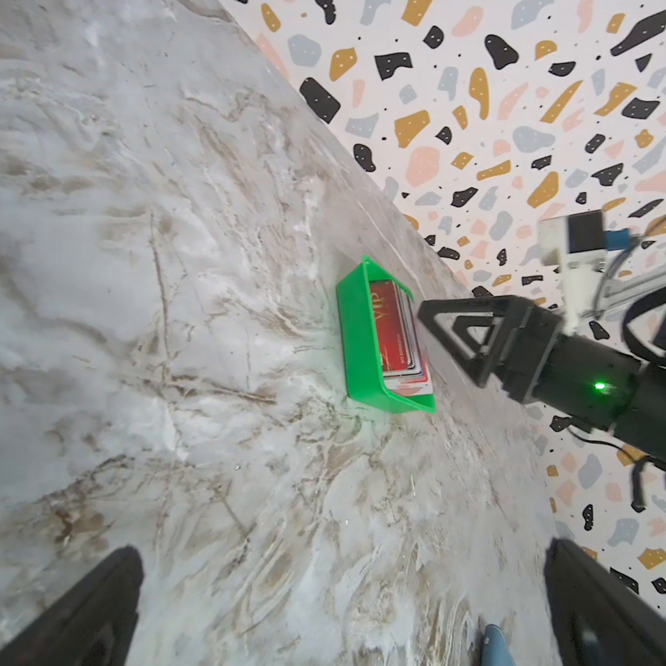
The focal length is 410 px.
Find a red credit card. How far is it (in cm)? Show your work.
Position in the image: (387, 308)
Edges: (384, 280), (399, 371)
Size in the image = sqrt((399 - 384)^2 + (371 - 280)^2) = 92 px
Actual size: about 8.8 cm
Depth = focal length * actual size / size in the image = 410 * 8.8 / 92 = 39.2 cm
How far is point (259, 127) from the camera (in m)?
0.395
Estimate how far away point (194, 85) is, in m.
0.337
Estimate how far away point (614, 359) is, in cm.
29.5
